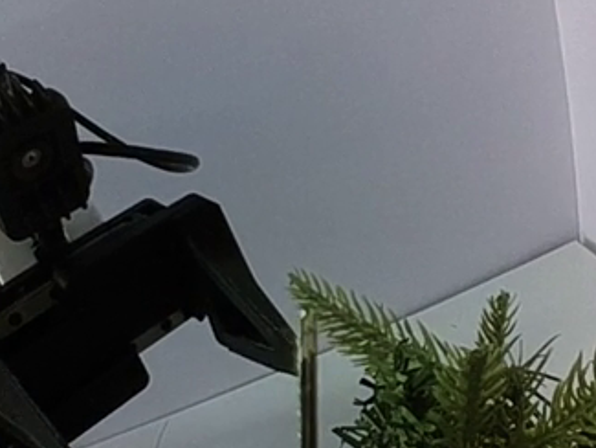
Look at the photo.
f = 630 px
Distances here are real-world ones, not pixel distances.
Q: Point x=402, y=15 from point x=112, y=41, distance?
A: Roughly 28.8 cm.
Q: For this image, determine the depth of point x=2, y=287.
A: Roughly 23.5 cm.
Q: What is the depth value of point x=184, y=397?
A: Roughly 73.4 cm.
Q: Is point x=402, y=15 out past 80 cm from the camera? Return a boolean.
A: False
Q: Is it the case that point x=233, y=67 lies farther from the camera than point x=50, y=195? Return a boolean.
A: True
